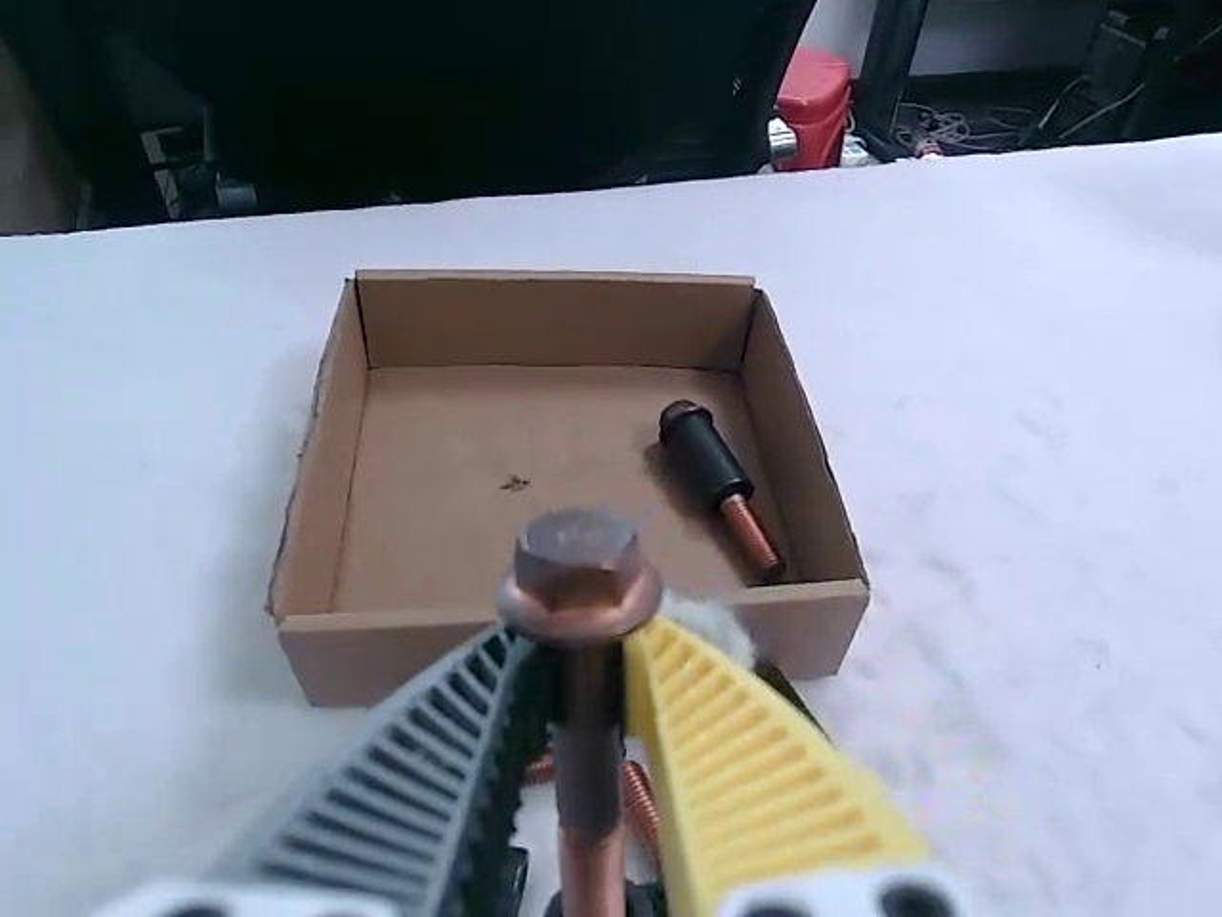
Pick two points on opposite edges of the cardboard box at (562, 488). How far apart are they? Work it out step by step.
Actual size ≈ 16.4 cm
Endpoints: (294, 488), (837, 488)
Size in the image = 837 - 294 = 543 px
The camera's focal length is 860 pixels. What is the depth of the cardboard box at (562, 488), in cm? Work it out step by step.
Distance = focal length × actual size / size in the image = 860 × 16.4 / 543 = 26.0 cm
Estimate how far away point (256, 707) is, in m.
0.24
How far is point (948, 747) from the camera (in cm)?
24.6
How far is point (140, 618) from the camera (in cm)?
26.6
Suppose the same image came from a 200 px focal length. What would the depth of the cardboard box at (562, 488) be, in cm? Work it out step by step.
Distance = focal length × actual size / size in the image = 200 × 16.4 / 543 = 6.0 cm
